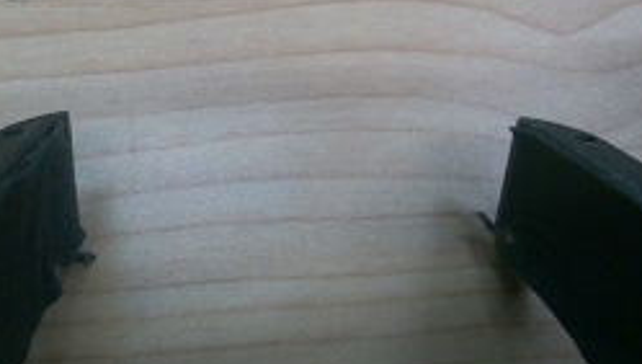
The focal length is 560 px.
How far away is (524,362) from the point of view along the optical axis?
0.338 feet

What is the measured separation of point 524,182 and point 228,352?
5.5cm

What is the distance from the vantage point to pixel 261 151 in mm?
110

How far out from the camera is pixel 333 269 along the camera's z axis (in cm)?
10.4

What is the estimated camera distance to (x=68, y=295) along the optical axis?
0.096m

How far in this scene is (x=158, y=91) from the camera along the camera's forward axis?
0.368 feet

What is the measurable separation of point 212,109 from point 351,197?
0.033 m

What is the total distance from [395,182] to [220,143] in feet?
0.115

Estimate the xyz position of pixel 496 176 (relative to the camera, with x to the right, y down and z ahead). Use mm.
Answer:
(33, -1, 115)

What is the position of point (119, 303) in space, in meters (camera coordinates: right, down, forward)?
(-0.035, 0.021, 0.096)

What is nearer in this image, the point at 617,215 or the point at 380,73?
the point at 617,215

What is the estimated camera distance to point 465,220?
11.1 cm

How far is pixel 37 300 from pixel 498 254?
80mm

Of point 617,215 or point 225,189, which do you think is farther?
point 225,189

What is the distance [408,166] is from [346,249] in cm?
2.1

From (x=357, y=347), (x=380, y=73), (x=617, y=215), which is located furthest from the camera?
(x=380, y=73)

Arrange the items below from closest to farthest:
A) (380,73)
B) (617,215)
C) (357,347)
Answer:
(617,215) < (357,347) < (380,73)

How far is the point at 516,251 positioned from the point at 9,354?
3.21 inches

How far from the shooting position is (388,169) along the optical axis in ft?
0.370

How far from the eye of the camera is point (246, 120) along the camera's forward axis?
113mm

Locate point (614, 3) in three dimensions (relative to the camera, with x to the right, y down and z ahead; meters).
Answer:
(0.067, -0.041, 0.136)

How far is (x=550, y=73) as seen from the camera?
0.126 m

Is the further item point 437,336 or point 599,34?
point 599,34
